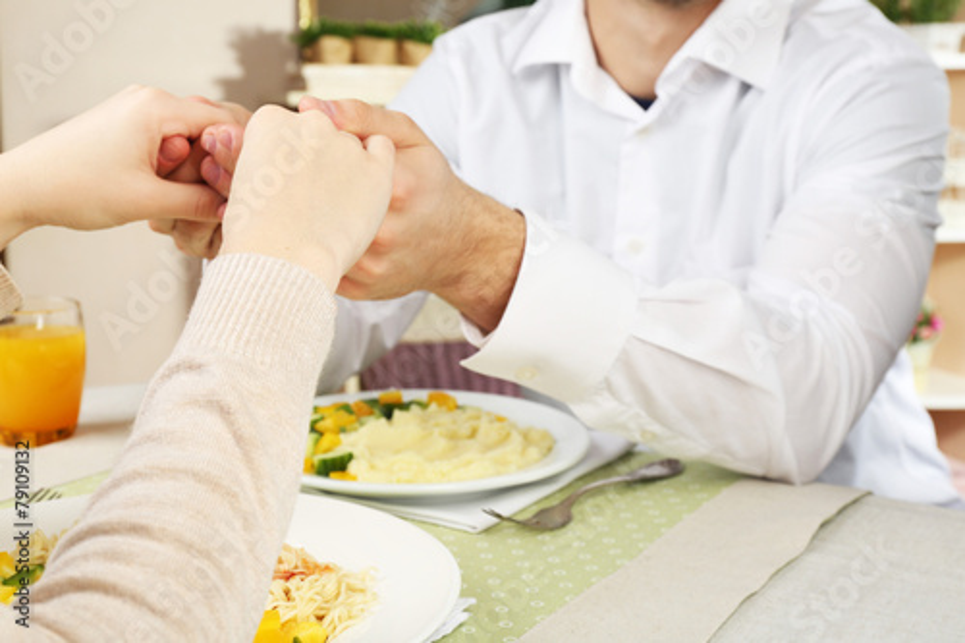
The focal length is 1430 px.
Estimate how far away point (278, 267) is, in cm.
79.1
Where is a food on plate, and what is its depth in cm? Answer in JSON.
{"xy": [417, 441], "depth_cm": 122.2}
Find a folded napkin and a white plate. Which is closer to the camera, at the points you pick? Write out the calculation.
Folded napkin: at (502, 497), depth ≈ 115.1 cm
White plate: at (495, 404), depth ≈ 138.0 cm
Compare the depths: 115.1 < 138.0
Closer: folded napkin
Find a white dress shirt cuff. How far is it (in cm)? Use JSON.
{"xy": [558, 319], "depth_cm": 118.2}
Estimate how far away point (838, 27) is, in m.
1.614
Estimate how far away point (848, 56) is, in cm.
154.8
